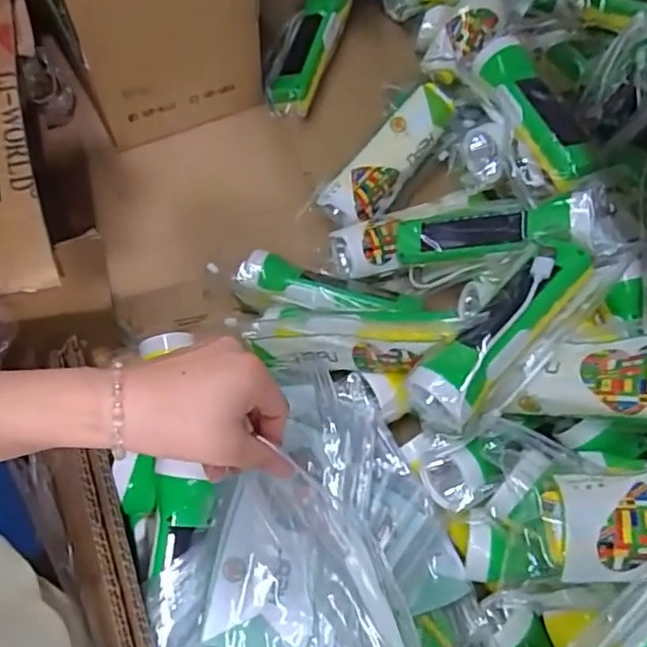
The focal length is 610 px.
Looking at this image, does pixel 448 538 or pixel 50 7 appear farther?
pixel 50 7

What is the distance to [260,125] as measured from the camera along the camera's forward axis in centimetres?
68.5

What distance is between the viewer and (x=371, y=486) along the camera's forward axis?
0.470m

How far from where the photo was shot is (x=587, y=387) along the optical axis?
1.394 ft

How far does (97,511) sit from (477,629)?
0.917ft

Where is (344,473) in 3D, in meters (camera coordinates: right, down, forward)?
(0.016, 0.118, 0.470)

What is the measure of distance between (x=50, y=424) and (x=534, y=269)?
0.349m

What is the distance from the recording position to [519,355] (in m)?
0.456

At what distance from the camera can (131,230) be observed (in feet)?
2.074

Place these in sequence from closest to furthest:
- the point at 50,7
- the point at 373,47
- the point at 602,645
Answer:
the point at 602,645, the point at 50,7, the point at 373,47

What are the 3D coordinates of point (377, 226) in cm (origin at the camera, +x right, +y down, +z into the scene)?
(5.1, -9.2, 59.5)

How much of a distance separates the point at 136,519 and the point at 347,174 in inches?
14.57

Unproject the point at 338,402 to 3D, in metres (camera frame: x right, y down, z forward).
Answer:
(0.012, 0.068, 0.511)

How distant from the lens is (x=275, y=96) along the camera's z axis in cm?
67.4

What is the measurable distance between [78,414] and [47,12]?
0.411 m

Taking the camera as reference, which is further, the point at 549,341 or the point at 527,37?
the point at 527,37

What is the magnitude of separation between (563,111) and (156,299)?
431 millimetres

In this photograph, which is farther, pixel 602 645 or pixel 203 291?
pixel 203 291

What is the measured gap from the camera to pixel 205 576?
414 millimetres

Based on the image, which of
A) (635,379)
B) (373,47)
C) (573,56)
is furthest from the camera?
(373,47)

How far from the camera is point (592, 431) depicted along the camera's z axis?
44.7 centimetres

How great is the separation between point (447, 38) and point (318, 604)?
0.574 m

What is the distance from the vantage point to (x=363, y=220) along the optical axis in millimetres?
604
